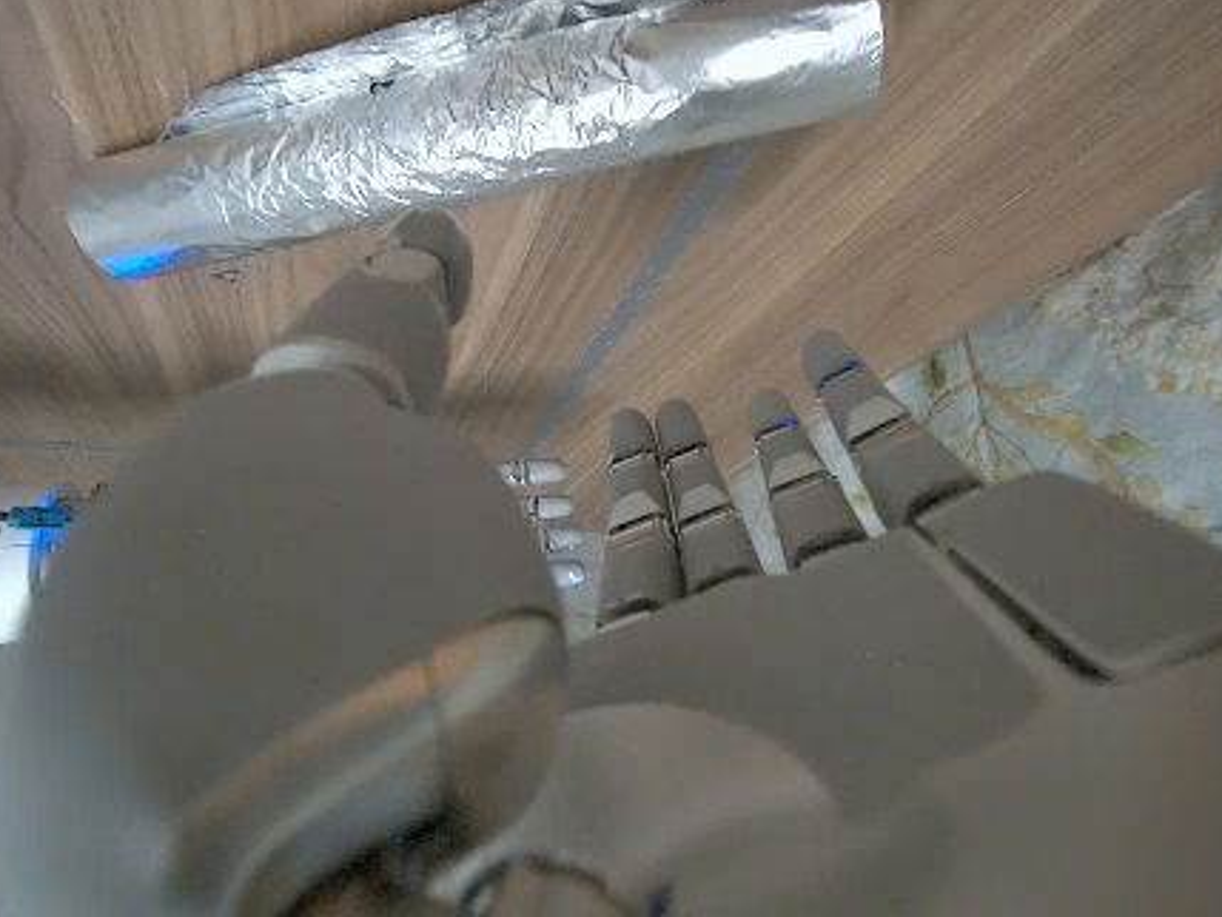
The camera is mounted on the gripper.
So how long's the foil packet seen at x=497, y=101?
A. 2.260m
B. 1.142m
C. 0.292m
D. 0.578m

C

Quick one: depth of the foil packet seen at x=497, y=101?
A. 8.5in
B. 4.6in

A

